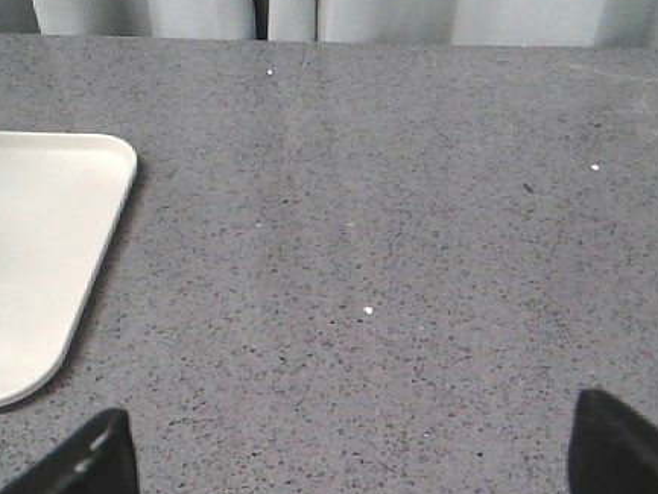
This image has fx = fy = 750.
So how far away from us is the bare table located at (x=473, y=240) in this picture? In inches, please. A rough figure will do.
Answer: Roughly 18 inches from the viewpoint.
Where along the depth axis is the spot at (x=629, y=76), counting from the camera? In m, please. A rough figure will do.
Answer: That's 0.59 metres.
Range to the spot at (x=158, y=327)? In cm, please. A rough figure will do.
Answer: Its depth is about 42 centimetres.
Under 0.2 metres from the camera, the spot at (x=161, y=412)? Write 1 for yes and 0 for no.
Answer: 0
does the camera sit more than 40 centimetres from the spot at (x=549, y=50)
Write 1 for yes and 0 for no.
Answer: 1
